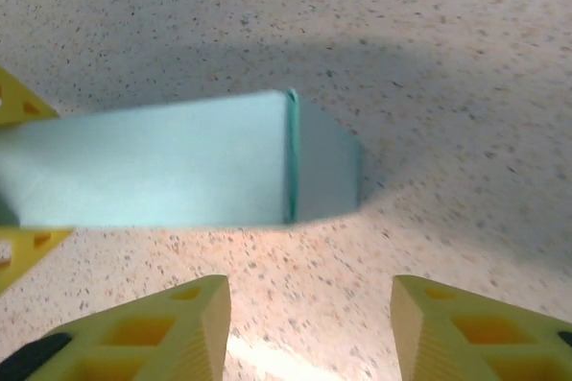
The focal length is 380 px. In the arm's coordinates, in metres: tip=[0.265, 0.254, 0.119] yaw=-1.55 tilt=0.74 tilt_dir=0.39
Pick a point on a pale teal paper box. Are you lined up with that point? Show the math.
Pale teal paper box: at (257, 159)
Where the gripper would land if lowered straight down: (375, 265)
Gap right in the picture: about -0.017 m
Gap up in the picture: about 0.036 m
Picture right, in the arm's axes = (cos(yaw), sin(yaw)) = (cos(-1.55), sin(-1.55)) = (0.021, -1.000)
Picture up, in the arm's axes = (-sin(yaw), cos(yaw)) = (1.000, 0.021)
Move = gap right * picture right + gap up * picture up = -0.017 * (0.021, -1.000) + 0.036 * (1.000, 0.021) = (0.036, 0.018) m
Target = tip + move = (0.265, 0.254) + (0.036, 0.018) = (0.301, 0.272) m
Distance to move = sqrt(0.036^2 + 0.018^2) = 0.040 m
Lined up (within 0.02 m)? 0.040 >= 0.02, so no
